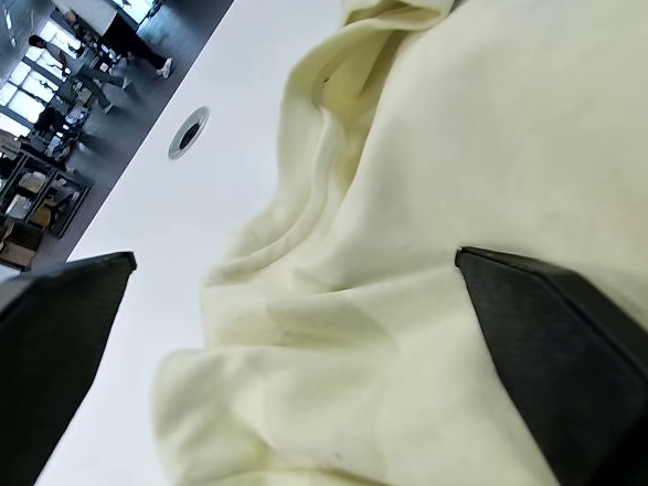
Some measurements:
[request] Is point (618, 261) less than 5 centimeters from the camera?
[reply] no
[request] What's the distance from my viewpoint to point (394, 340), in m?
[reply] 0.10 meters
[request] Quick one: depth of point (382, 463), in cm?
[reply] 9 centimeters
